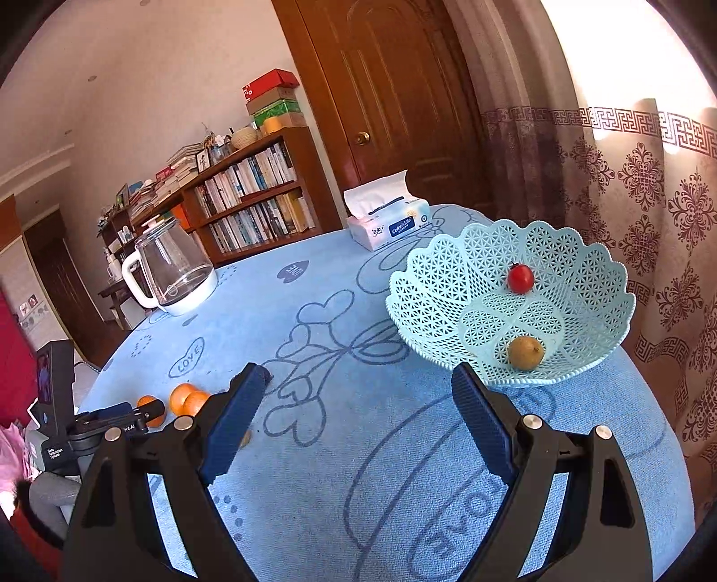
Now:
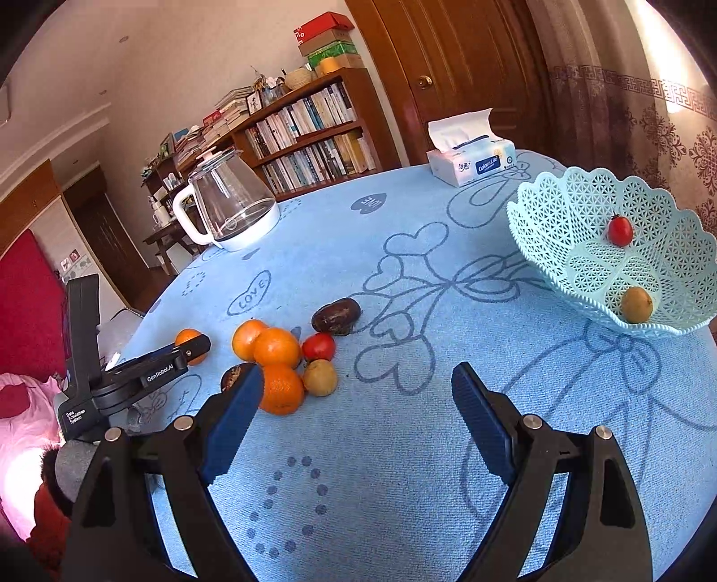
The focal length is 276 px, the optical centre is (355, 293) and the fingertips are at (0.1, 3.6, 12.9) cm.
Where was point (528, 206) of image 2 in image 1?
[419, 271]
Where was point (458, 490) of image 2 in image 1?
[342, 524]
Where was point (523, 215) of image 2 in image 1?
[411, 281]
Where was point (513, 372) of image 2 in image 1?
[392, 426]
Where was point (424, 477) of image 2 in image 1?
[314, 513]
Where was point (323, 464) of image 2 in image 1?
[239, 501]
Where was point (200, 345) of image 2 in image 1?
[156, 408]
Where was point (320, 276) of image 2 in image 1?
[243, 344]
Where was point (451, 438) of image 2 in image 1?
[336, 482]
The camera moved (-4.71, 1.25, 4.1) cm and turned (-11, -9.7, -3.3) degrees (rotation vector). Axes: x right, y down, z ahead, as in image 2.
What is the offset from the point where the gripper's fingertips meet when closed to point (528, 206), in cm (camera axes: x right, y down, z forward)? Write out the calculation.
In image 1: (419, 271)
Lens distortion: too large to triangulate
Depth by eye ≈ 20.8 cm
Right of the camera ≈ 15.9 cm
Down from the camera ≈ -8.0 cm
From the fingertips = (right, down, depth) - fingertips = (15.9, -8.0, 20.8) - (0.1, 3.6, 12.9) = (15.8, -11.6, 7.9) cm
Between the fingers? no
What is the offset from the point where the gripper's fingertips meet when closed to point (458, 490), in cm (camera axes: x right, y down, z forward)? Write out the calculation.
In image 1: (342, 524)
Lens distortion: too large to triangulate
Depth by eye ≈ 11.2 cm
Right of the camera ≈ 5.5 cm
Down from the camera ≈ 10.5 cm
From the fingertips = (right, down, depth) - fingertips = (5.5, 10.5, 11.2) - (0.1, 3.6, 12.9) = (5.4, 6.9, -1.7) cm
Between the fingers? no
